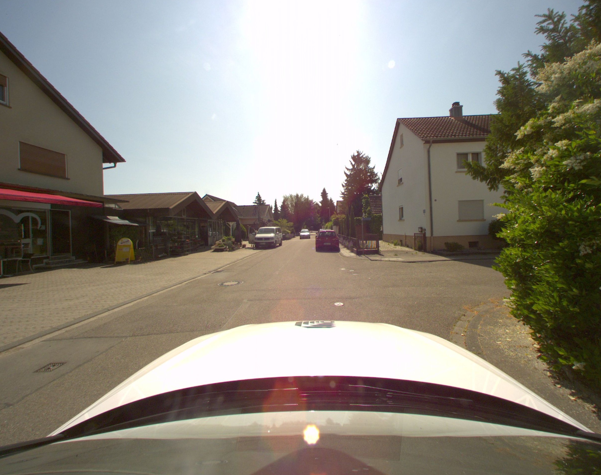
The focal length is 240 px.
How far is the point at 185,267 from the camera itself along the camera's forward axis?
38.9 feet

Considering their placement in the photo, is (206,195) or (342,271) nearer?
(342,271)

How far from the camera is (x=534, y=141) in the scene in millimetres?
2938

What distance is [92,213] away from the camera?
1445 cm

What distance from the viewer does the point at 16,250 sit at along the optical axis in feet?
38.8

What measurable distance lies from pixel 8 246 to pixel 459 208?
23.9 meters

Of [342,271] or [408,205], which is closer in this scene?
[342,271]

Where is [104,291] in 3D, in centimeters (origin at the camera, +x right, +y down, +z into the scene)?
(-563, 154, 733)

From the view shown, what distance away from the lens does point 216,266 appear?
11.9m

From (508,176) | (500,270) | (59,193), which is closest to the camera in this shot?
(500,270)

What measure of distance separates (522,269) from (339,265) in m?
7.86

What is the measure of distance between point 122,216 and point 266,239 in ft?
33.5

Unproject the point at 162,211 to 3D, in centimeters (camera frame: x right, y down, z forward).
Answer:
(-889, -166, 1610)

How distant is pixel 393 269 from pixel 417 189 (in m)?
8.31

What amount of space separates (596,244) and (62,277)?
563 inches

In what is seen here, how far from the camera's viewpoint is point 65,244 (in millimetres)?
13289

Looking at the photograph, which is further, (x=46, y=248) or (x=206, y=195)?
(x=206, y=195)

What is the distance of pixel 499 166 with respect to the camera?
11.2ft

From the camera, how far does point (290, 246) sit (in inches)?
888

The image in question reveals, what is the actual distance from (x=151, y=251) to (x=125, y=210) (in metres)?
3.15

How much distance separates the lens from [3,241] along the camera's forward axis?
12.6m

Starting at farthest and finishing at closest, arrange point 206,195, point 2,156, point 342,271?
point 206,195 → point 2,156 → point 342,271

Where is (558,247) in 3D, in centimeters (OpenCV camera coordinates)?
(245, 9, 219)
